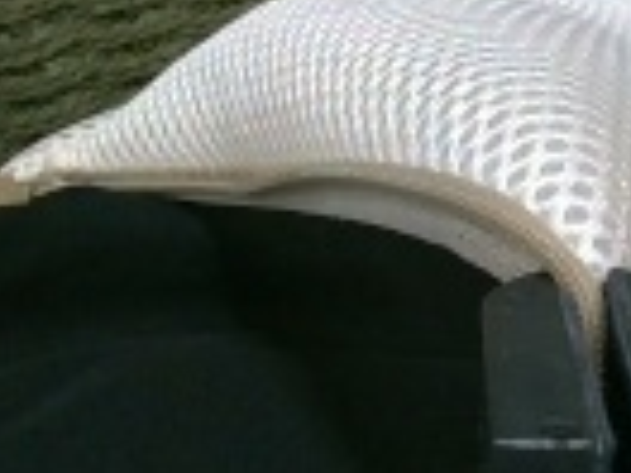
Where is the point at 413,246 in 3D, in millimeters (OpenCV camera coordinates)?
(16, 2, 165)

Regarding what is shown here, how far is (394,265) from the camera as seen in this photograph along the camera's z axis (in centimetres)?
16.6

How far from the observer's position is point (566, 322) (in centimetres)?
9.9

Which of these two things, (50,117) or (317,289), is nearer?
(317,289)

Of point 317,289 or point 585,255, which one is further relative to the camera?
point 317,289

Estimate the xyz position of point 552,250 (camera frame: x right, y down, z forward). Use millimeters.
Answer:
(30, 2, 130)

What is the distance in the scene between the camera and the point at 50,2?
264mm

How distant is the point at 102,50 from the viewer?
0.917ft

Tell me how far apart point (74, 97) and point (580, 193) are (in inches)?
6.98

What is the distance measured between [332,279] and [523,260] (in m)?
0.041

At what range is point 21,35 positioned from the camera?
267 mm

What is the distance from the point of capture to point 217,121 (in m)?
0.185

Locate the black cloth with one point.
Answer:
[78, 384]

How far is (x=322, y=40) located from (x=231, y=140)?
23 millimetres

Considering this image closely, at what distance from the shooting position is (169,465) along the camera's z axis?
0.151 meters

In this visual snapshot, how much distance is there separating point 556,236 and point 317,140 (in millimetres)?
51

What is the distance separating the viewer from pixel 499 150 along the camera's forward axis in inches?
5.89
